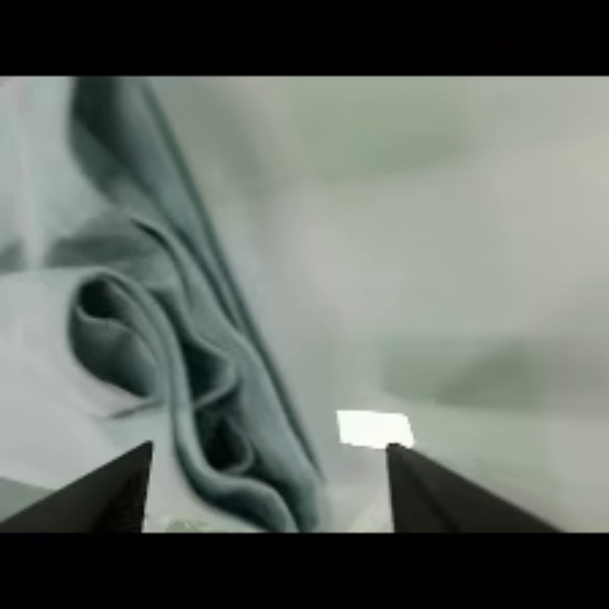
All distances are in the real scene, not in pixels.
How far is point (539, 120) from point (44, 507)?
around 0.137 metres

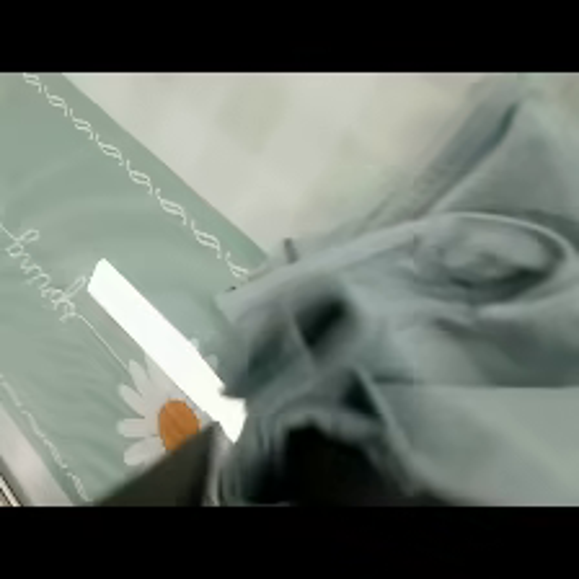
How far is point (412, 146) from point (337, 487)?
around 0.217 metres

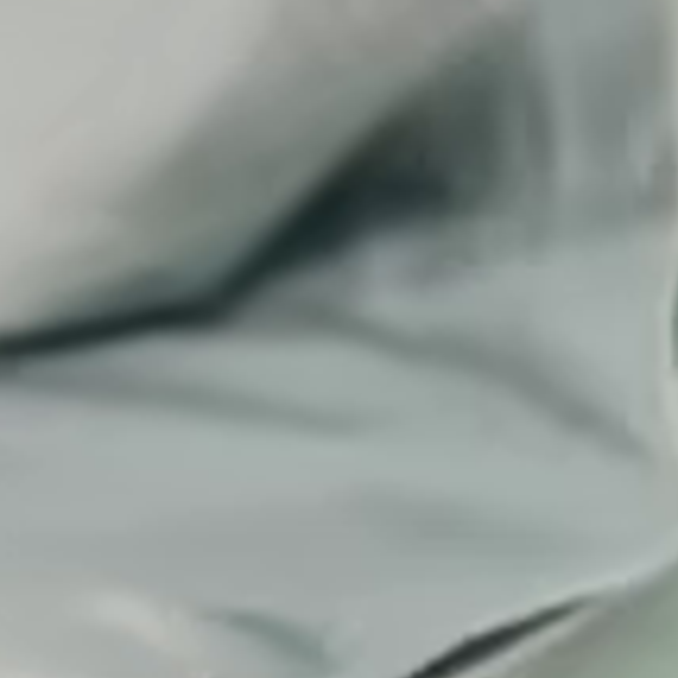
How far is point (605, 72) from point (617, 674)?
around 0.099 metres

